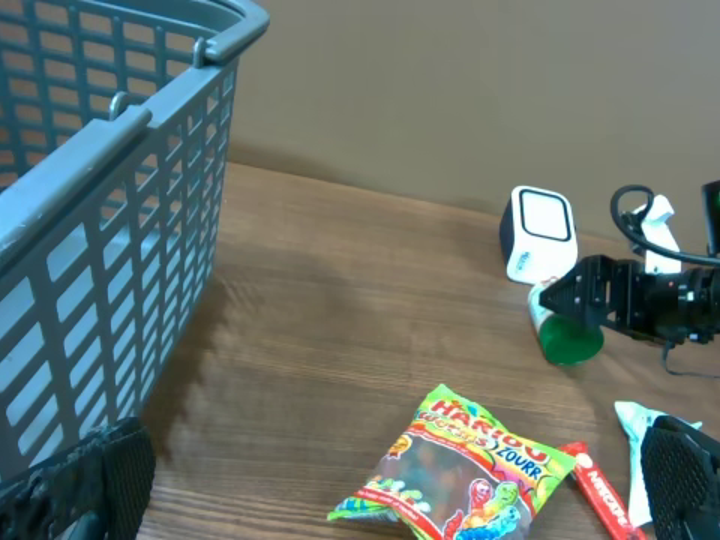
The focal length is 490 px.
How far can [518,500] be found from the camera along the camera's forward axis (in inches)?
13.81

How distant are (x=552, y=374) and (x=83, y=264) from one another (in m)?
0.463

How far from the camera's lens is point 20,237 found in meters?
0.144

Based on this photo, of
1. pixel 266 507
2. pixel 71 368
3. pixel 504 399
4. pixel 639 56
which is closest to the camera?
pixel 71 368

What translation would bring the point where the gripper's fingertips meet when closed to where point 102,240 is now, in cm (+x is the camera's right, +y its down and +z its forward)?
(-12.3, -4.7, 13.5)

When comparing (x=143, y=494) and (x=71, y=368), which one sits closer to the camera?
(x=143, y=494)

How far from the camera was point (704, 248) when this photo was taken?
2.553ft

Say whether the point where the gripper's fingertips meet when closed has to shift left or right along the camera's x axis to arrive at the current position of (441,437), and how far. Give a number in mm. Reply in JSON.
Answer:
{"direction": "right", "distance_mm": 60}

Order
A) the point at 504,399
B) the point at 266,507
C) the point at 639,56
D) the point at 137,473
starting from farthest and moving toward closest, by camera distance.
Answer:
the point at 639,56
the point at 504,399
the point at 266,507
the point at 137,473

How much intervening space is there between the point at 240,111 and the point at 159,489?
0.525m

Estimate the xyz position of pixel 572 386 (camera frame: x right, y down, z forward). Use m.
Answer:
(0.232, 0.127, 0.511)

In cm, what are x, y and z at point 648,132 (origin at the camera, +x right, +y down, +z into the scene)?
(42.0, -20.0, 67.0)

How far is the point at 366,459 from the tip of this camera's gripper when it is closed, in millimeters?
340

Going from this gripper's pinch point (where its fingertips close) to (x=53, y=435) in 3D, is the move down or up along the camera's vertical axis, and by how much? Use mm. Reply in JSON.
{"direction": "down", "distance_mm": 45}

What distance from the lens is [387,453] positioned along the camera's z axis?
384mm

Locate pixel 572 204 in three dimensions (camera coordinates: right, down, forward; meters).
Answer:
(0.342, -0.105, 0.756)

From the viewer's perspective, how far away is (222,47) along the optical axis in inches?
11.62

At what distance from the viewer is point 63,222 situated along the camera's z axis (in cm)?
17.5

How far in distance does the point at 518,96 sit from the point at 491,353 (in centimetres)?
36.7

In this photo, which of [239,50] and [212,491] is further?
[212,491]

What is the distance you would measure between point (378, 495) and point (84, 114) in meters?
0.432

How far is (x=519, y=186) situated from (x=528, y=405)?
0.323 m

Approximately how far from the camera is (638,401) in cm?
50.7

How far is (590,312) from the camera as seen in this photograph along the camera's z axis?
42.8cm

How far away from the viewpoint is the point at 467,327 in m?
0.557

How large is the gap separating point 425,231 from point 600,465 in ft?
1.243

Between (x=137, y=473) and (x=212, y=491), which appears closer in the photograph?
(x=137, y=473)
